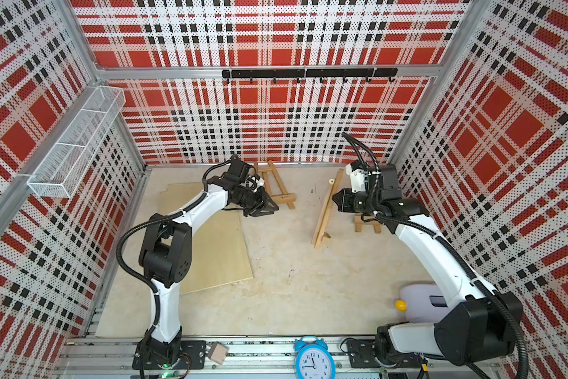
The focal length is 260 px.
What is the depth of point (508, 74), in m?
0.697
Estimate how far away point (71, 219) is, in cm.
81.0
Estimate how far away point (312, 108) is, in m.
1.064
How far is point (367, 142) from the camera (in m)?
1.198
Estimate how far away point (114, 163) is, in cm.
106.1
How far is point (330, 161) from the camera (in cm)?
127.4
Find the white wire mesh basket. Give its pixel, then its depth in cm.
(57, 174), 69.5 cm
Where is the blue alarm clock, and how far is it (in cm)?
(316, 369), 70.3 cm
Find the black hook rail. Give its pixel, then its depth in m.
(250, 73), 0.898 m
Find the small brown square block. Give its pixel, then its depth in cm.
(217, 353), 73.7 cm
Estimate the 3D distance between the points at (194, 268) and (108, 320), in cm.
29.6
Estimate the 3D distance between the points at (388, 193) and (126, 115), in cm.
99.7
